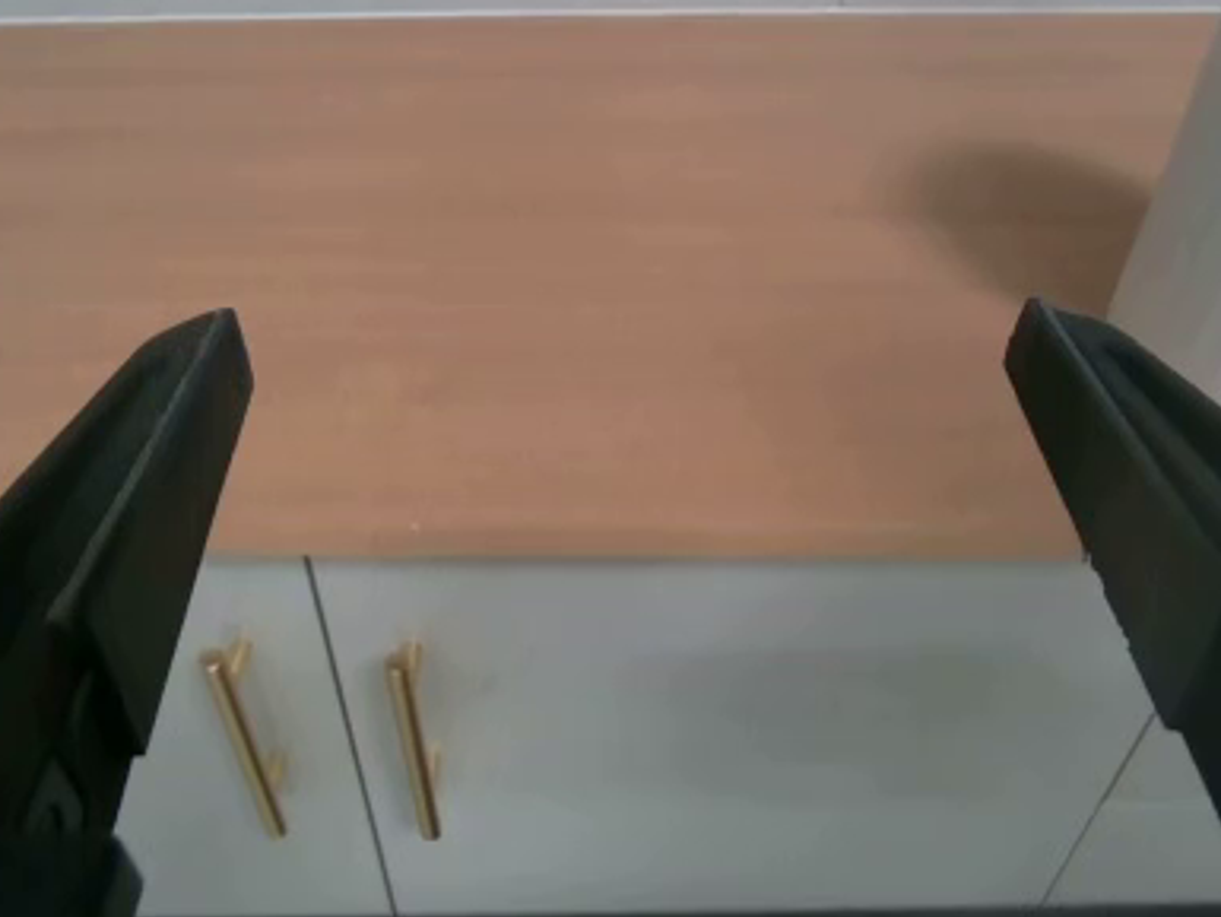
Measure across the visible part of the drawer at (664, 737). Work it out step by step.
Real span: about 40.1 cm
Edges: (356, 737), (1133, 737)
Span in pixels = 1133 - 356 = 777 px
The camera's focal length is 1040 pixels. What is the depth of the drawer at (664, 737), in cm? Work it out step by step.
Depth = focal length * real span / span in pixels = 1040 * 40.1 / 777 = 53.7 cm
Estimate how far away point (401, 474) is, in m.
0.423
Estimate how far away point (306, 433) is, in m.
0.443
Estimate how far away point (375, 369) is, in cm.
48.1
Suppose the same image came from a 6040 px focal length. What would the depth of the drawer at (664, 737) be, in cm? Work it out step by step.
Depth = focal length * real span / span in pixels = 6040 * 40.1 / 777 = 311.7 cm
